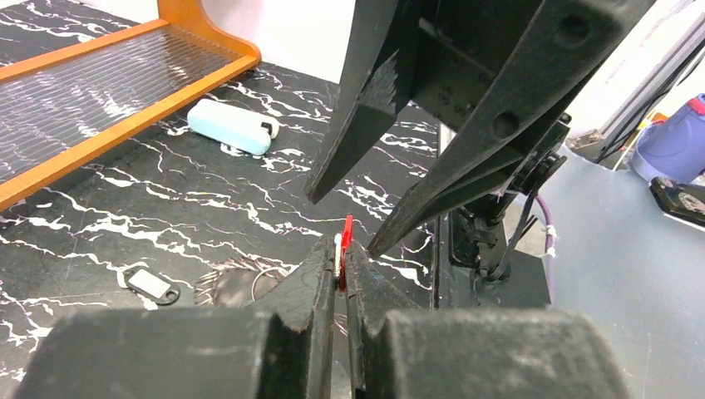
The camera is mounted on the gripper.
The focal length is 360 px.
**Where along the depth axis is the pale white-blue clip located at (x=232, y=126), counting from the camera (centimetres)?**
43.1

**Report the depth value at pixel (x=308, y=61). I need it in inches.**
25.3

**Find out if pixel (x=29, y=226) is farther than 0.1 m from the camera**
yes

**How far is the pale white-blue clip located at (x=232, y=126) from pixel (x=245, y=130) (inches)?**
0.6

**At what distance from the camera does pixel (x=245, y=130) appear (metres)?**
0.432

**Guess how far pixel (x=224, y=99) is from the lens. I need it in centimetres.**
51.4

